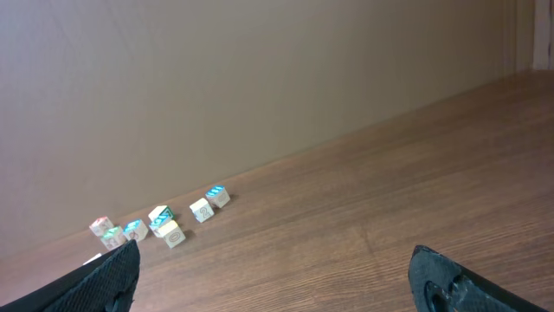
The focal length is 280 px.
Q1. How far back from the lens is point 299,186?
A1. 507 mm.

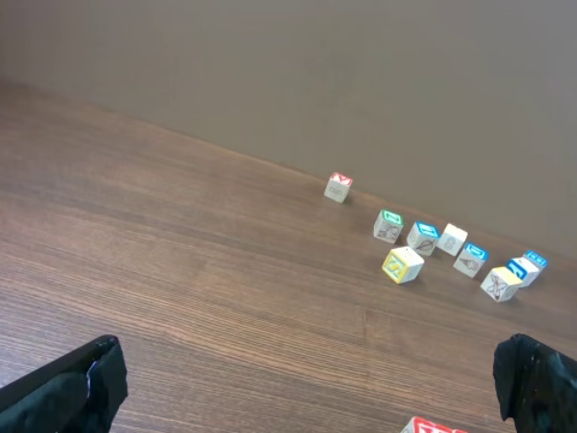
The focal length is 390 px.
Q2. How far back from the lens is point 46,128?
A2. 509 mm.

